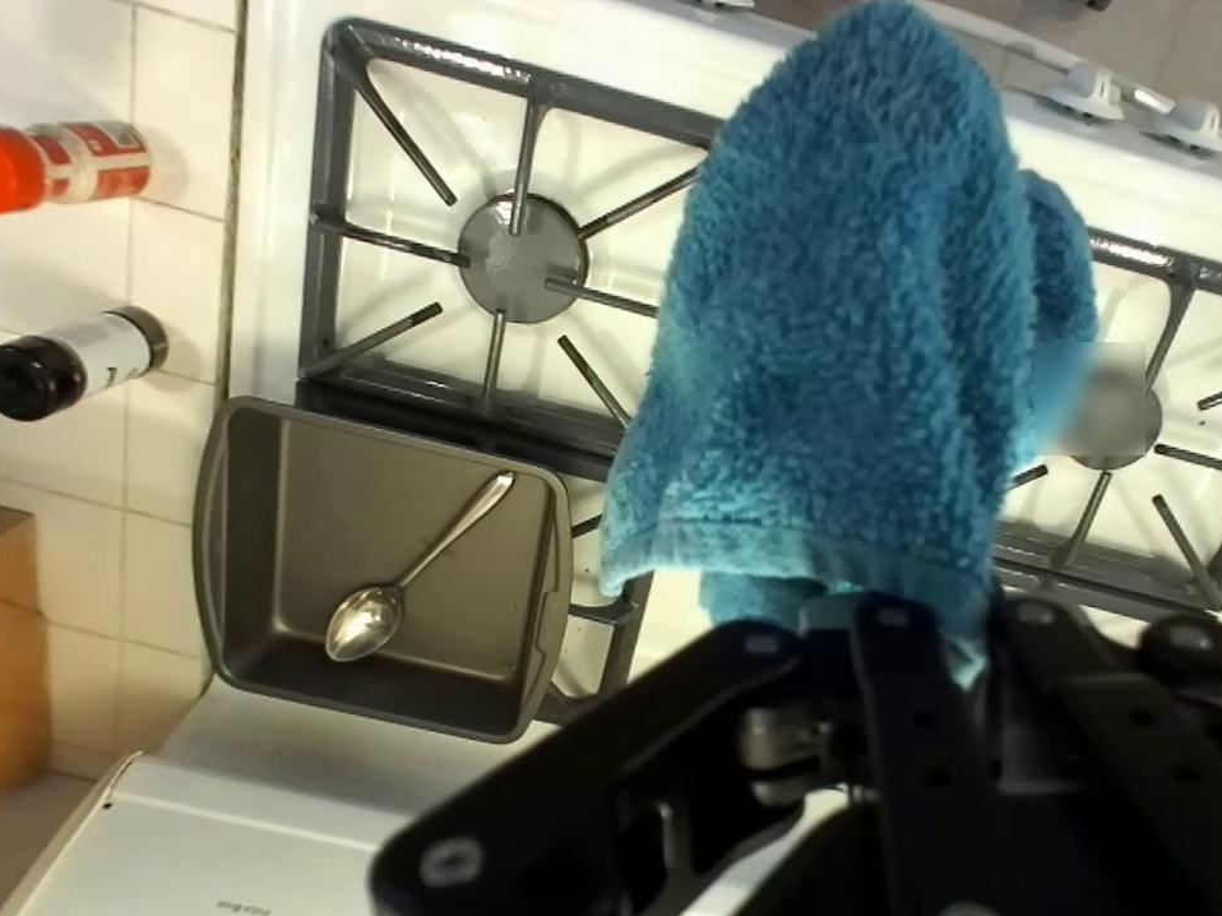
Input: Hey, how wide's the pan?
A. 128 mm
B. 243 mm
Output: B
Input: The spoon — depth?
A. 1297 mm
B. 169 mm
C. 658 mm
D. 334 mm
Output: C
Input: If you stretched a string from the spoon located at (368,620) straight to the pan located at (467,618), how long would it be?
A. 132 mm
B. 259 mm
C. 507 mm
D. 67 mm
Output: D
